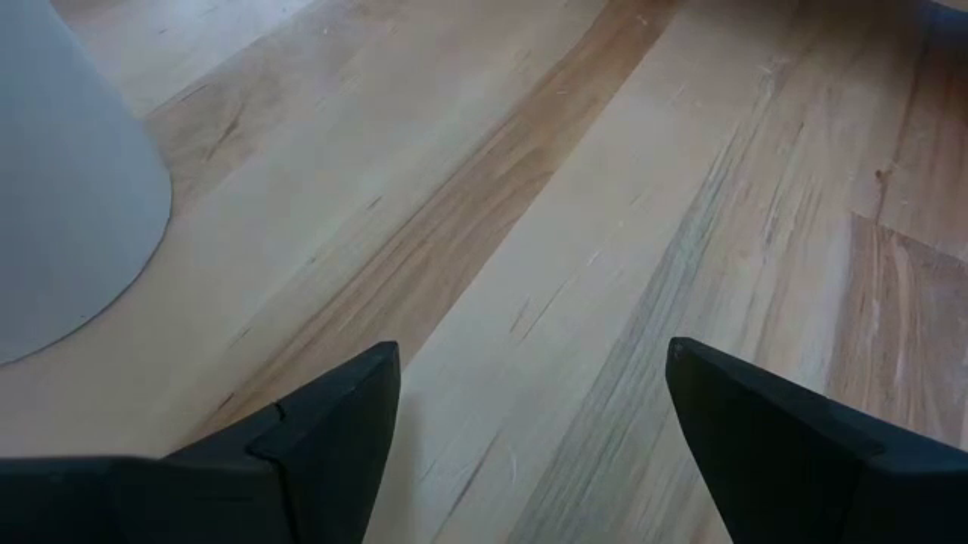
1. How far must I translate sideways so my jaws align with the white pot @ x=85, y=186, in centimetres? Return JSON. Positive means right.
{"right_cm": -10.4}
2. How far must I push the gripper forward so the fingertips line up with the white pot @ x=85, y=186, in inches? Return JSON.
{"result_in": 0.6}
